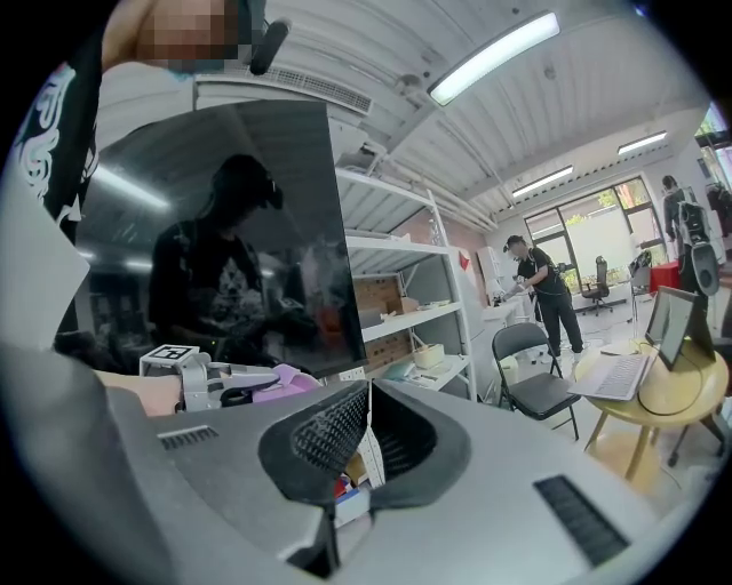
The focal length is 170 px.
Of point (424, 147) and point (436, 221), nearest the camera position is point (436, 221).
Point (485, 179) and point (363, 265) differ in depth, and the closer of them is point (363, 265).
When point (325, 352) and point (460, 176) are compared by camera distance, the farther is point (460, 176).
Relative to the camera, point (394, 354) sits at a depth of 1.71 m.
